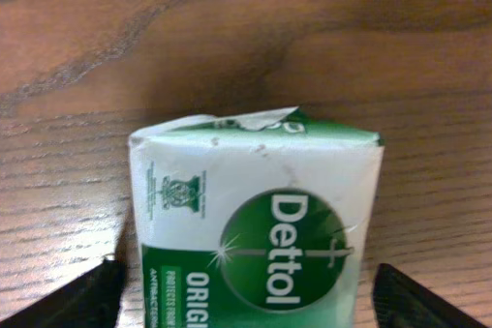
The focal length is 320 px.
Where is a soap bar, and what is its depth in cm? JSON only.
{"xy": [263, 232], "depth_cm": 6.6}
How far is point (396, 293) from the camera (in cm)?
7.9
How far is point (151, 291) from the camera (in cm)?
6.9
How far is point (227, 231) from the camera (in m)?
0.07
